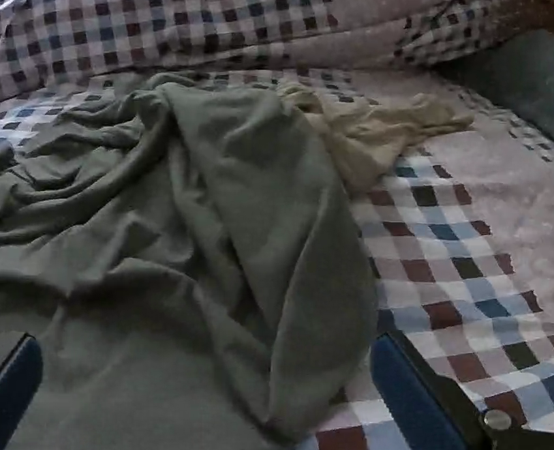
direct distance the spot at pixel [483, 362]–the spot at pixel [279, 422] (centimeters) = 15
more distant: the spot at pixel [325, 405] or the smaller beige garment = smaller beige garment
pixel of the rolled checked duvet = [190, 15]
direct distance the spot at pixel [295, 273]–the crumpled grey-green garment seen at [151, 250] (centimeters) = 9
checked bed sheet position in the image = [477, 289]
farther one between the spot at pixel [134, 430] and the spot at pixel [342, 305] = spot at pixel [342, 305]
